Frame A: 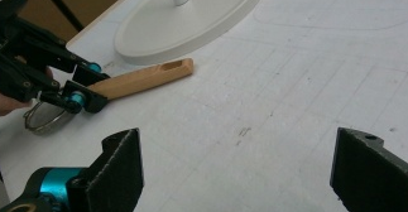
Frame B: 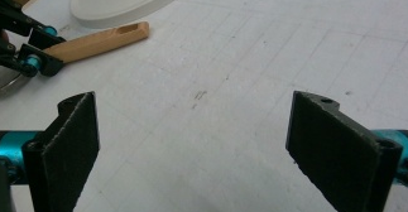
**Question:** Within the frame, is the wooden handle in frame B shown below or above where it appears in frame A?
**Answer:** Above.

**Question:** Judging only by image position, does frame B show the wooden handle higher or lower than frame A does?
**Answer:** Higher.

